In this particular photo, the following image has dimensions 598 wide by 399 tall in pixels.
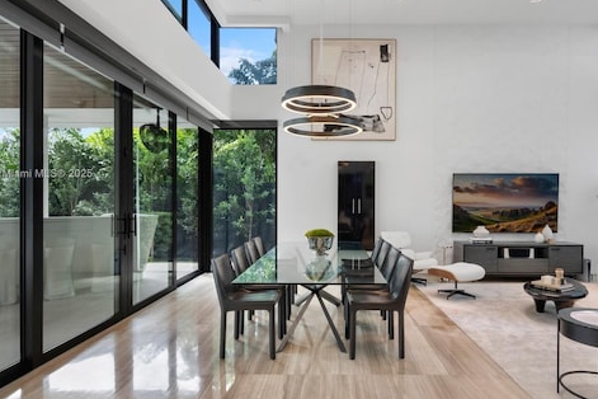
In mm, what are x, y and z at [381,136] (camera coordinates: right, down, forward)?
(1427, -1084, 7584)

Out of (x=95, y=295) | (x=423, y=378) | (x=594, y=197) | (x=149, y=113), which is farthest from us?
(x=594, y=197)

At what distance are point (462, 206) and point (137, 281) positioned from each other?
5178mm

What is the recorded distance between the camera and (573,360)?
3.67 meters

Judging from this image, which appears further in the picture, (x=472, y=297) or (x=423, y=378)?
(x=472, y=297)

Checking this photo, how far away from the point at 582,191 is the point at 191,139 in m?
6.64

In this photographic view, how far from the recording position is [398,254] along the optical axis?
4151 millimetres

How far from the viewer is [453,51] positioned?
7.50 m

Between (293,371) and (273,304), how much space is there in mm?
544

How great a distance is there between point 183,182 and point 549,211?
604cm

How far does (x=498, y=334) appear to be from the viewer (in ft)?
14.4

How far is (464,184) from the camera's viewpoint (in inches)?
296

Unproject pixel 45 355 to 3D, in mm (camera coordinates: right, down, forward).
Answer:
(-1983, 1215, 3797)

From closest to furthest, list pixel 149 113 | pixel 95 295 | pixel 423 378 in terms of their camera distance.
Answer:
pixel 423 378
pixel 95 295
pixel 149 113

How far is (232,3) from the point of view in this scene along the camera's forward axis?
23.0ft

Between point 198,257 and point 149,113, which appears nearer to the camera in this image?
point 149,113

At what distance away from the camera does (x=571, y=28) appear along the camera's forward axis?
7.32m

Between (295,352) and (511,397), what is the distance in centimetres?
174

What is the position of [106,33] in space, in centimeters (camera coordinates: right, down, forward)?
(-158, -137, 378)

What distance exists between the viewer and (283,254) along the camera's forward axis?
5.00 metres

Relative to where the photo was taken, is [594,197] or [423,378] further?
[594,197]

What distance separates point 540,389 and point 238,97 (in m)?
6.31

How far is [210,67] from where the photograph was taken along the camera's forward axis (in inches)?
263
